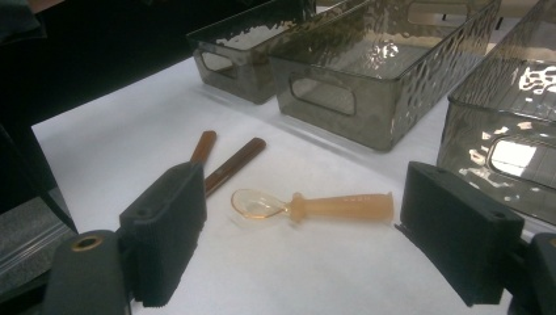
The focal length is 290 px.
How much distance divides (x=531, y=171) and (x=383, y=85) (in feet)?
0.38

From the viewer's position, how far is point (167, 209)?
67 millimetres

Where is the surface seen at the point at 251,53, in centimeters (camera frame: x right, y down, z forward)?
(-3.1, -12.6, 33.9)

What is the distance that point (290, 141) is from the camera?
1.037ft

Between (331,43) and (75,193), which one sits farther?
(331,43)

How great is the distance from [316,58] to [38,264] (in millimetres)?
1288

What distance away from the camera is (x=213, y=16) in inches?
41.82

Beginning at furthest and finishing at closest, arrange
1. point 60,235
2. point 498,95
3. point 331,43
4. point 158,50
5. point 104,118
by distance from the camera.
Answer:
1. point 60,235
2. point 158,50
3. point 104,118
4. point 331,43
5. point 498,95

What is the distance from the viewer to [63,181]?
0.33 m

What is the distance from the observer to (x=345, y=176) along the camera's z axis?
0.862ft

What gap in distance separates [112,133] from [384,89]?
0.36 metres

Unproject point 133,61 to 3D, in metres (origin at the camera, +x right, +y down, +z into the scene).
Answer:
(-0.501, -0.340, 0.986)

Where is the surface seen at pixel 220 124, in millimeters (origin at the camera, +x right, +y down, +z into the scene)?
(-72, -45, 368)

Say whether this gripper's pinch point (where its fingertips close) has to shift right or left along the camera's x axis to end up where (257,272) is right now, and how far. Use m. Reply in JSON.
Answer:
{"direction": "left", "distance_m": 0.023}

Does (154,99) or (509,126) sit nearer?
(509,126)

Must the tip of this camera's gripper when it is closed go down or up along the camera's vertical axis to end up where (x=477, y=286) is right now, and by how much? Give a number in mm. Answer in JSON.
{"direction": "down", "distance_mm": 23}

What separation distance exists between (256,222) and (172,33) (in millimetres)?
990

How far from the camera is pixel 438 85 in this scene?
29.9 cm

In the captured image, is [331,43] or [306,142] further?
[331,43]

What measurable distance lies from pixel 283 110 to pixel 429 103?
0.16m

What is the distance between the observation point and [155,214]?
0.210ft

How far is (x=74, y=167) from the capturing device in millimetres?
353

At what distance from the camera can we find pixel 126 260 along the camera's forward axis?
61 mm

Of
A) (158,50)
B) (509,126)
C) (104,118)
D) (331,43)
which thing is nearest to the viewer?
(509,126)

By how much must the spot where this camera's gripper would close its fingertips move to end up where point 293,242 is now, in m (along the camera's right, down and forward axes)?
(0.003, 0.056, 0.108)

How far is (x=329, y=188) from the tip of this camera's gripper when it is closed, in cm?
14.9

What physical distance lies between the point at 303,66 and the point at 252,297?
0.689ft
